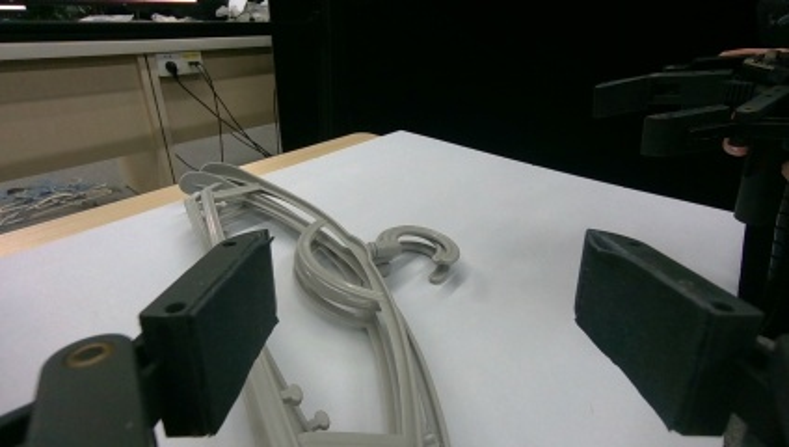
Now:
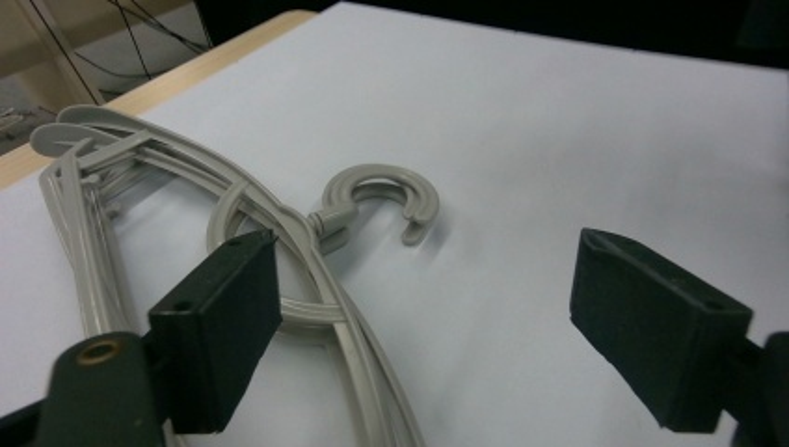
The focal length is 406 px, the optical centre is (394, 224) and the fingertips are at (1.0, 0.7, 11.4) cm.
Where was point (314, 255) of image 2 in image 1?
[370, 263]
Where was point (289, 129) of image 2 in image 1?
[354, 201]
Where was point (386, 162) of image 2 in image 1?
[423, 226]
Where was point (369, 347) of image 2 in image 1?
[404, 326]
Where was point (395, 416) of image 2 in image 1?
[420, 384]
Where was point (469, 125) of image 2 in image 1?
[489, 217]
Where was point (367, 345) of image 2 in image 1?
[403, 324]
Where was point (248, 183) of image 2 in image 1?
[326, 221]
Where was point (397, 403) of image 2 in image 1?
[422, 373]
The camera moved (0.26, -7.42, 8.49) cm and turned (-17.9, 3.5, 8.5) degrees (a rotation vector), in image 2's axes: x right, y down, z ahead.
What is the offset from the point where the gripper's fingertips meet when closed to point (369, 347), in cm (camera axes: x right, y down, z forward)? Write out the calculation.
Match in image 1: (404, 326)
Lens distortion: small
Corrected for the turn = (404, 326) rotated by (17.9, -3.5, -8.5) degrees = (384, 197)
Parallax in y = 197 − 347 = -150 px
Pixels from centre = 197 − 224 = -27 px
Depth = (focal length × move down − pixels from centre × move ahead) ÷ parallax = (406 × (-7.42) − (-27) × 8.49) ÷ (-150) = (-3012.52 − (-229.23)) ÷ (-150) = -2783.29 ÷ (-150) = 18.6 cm
Right of the camera = (x − centre x) × depth ÷ focal length = (369 − 394) × 18.6 ÷ 406 = -1.1 cm
Down from the camera = (y − centre y) × depth ÷ focal length = (347 − 224) × 18.6 ÷ 406 = 5.6 cm
From the fingertips = (right, down, depth) − fingertips = (-1.1, 5.6, 18.6) − (1.0, 0.7, 11.4) = (-2.1, 4.9, 7.2) cm
Between the fingers? no
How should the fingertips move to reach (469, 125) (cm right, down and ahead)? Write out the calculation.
Match in image 1: (489, 217)
Lens distortion: small
Corrected for the turn = (489, 217) rotated by (17.9, -3.5, -8.5) degrees = (456, 73)
Parallax in y = 73 − 125 = -52 px
Pixels from centre = 73 − 224 = -151 px
Depth = (focal length × move down − pixels from centre × move ahead) ÷ parallax = (406 × (-7.42) − (-151) × 8.49) ÷ (-52) = (-3012.52 − (-1281.99)) ÷ (-52) = -1730.53 ÷ (-52) = 33.3 cm
Right of the camera = (x − centre x) × depth ÷ focal length = (469 − 394) × 33.3 ÷ 406 = 6.2 cm
Down from the camera = (y − centre y) × depth ÷ focal length = (125 − 224) × 33.3 ÷ 406 = -8.1 cm
From the fingertips = (right, down, depth) − fingertips = (6.2, -8.1, 33.3) − (1.0, 0.7, 11.4) = (5.2, -8.8, 21.9) cm
Between the fingers? no
